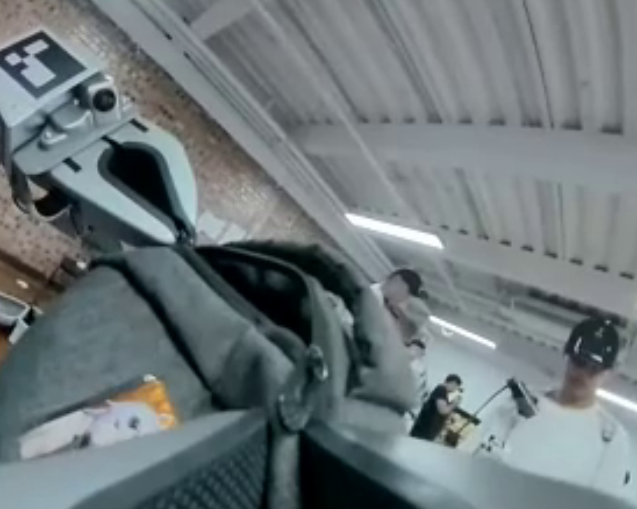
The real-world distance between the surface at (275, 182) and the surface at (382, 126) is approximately 6 feet.
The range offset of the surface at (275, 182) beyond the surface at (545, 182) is 6 feet.
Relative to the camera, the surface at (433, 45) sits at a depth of 6 feet.
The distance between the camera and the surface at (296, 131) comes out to 12 feet.
